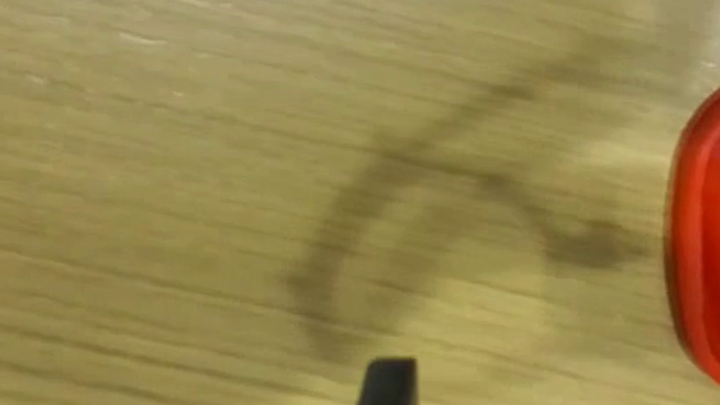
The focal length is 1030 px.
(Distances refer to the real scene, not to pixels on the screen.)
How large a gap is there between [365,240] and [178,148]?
0.207ft

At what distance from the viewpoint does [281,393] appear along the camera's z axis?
0.35 metres

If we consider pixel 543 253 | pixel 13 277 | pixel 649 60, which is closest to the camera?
pixel 649 60

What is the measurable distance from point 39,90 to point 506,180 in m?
0.14

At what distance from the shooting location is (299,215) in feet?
1.07

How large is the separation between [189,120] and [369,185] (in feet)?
0.19

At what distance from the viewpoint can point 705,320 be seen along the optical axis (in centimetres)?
31.2

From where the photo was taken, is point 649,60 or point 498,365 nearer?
point 649,60

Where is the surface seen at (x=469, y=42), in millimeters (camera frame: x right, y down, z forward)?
(32, -47, 302)

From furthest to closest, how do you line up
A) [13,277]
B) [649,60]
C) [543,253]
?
[13,277], [543,253], [649,60]

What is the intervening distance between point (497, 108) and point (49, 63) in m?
0.13

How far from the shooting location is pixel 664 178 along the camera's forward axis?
30.7 centimetres

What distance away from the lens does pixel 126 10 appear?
312 mm

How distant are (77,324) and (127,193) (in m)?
0.05

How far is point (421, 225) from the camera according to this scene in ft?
1.06

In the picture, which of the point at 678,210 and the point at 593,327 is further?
the point at 593,327

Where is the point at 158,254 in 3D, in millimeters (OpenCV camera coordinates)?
(-63, 17, 337)

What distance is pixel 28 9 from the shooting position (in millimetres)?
316

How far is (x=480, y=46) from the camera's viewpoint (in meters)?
0.30

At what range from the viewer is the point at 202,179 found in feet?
1.07

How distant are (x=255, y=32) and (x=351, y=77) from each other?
0.099 ft

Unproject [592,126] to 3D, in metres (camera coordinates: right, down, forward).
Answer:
(0.070, -0.023, 0.305)

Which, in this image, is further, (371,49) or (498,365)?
(498,365)
